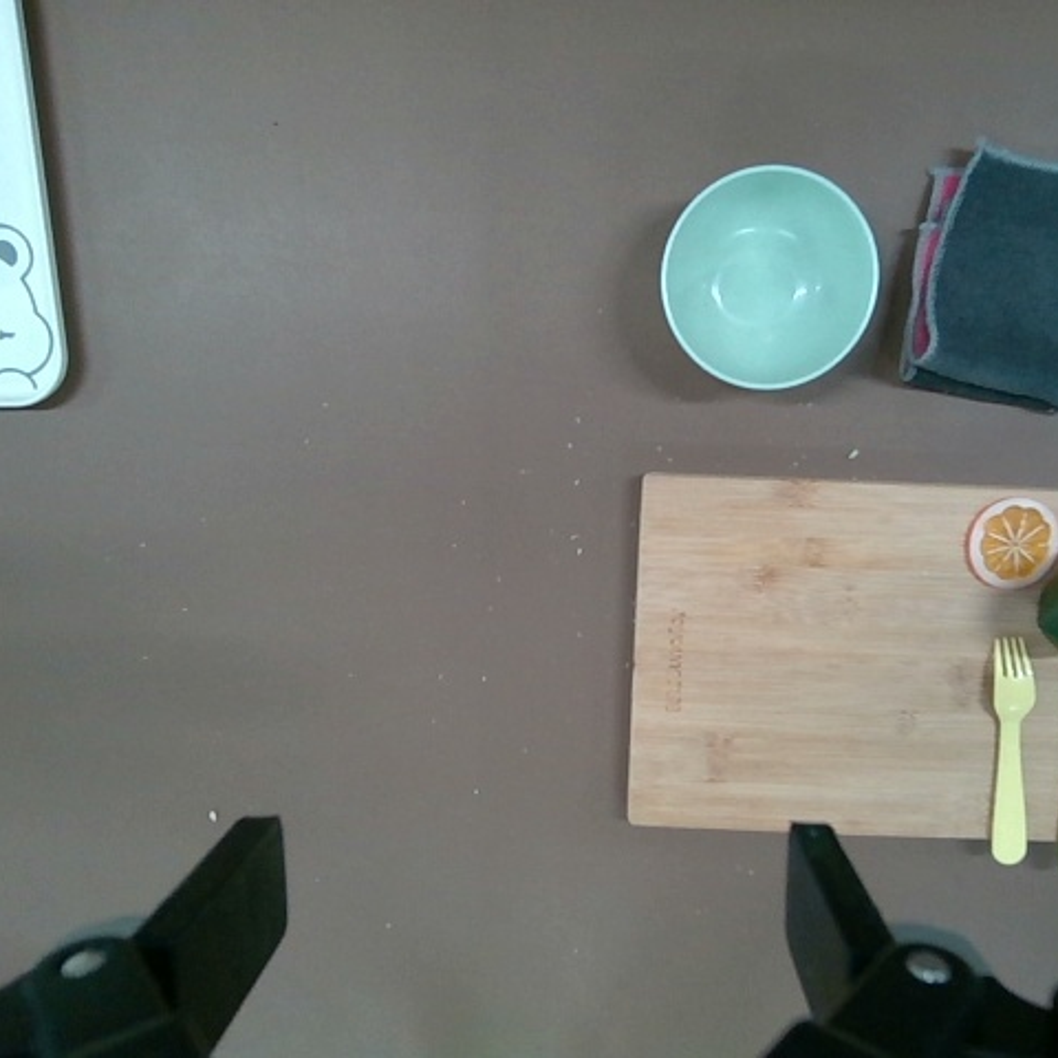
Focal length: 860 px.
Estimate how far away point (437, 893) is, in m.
0.60
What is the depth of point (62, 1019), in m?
0.10
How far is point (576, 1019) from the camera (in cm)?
61.6
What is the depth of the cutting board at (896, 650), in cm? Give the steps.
Physical size ≈ 23.4 cm
Edges: (889, 834), (904, 486)
Apparent size = √((904 - 889)² + (834 - 486)²) = 348 px
Distance = focal length × physical size / apparent size = 860 × 23.4 / 348 = 57.8 cm
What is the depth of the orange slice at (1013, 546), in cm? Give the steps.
Physical size ≈ 5.5 cm
Edges: (1013, 499), (1013, 587)
Apparent size = 587 - 499 = 88 px
Distance = focal length × physical size / apparent size = 860 × 5.5 / 88 = 53.8 cm
